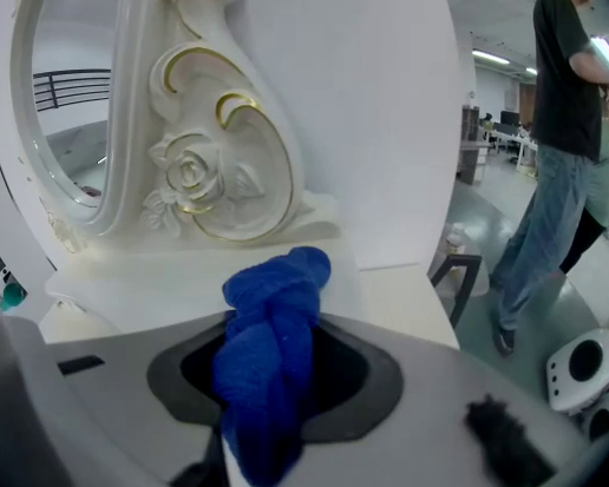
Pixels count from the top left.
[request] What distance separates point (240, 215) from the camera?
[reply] 0.158 meters
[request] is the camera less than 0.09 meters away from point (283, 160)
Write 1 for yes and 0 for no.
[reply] 0
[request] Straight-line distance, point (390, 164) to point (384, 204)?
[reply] 0.046 meters
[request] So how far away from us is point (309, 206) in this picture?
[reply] 0.159 meters
